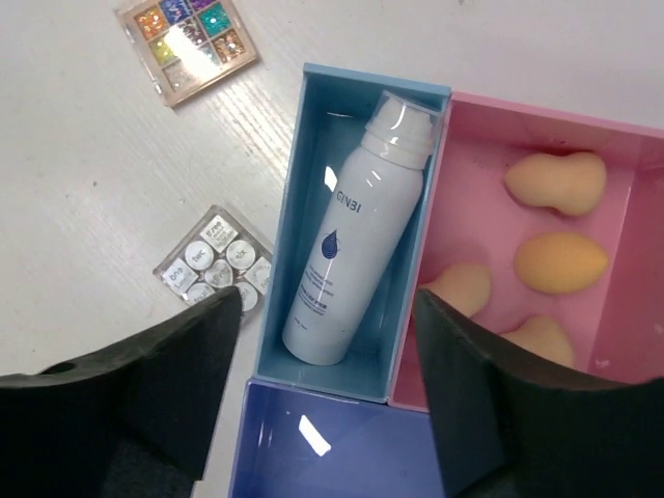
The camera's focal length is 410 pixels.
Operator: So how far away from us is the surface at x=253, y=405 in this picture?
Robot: approximately 25 centimeters
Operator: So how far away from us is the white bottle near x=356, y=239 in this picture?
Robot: approximately 21 centimeters
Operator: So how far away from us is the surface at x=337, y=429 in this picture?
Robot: approximately 29 centimeters
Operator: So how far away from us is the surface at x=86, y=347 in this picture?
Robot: approximately 30 centimeters
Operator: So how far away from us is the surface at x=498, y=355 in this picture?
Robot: approximately 8 centimeters
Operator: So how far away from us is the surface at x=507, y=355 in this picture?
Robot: approximately 9 centimeters
